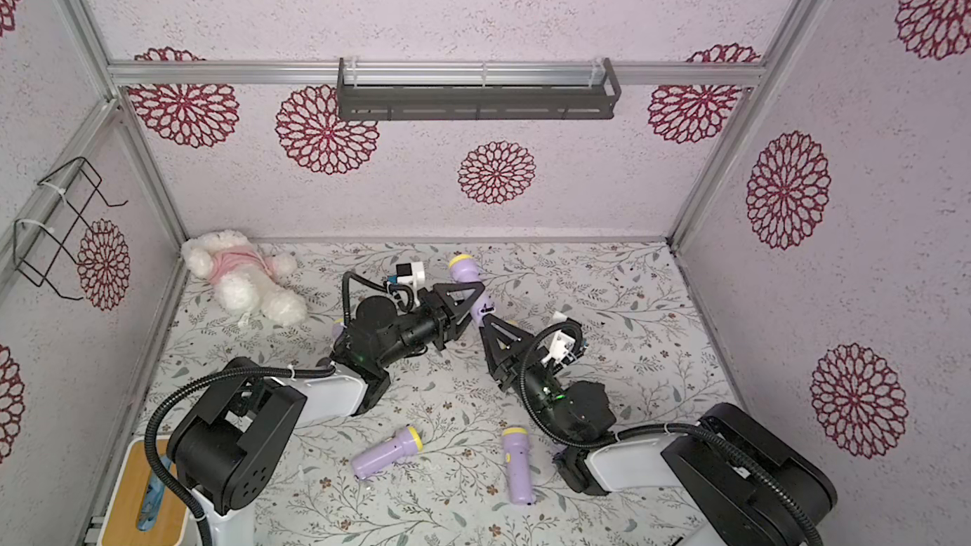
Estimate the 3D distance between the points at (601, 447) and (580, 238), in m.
0.712
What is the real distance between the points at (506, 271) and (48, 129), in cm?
89.1
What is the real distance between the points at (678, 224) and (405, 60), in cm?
75.0
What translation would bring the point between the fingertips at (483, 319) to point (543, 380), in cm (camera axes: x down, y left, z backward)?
8.2, -7.6, 6.0
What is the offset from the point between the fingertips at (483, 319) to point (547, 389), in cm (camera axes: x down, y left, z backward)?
9.4, -8.1, 6.5
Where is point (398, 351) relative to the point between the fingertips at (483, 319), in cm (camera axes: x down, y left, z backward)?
4.6, 12.9, 3.1
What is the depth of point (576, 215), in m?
1.241
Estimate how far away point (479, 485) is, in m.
0.873
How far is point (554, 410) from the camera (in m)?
0.699
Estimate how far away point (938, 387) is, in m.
0.672
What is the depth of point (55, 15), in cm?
83.4
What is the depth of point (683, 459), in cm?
49.5
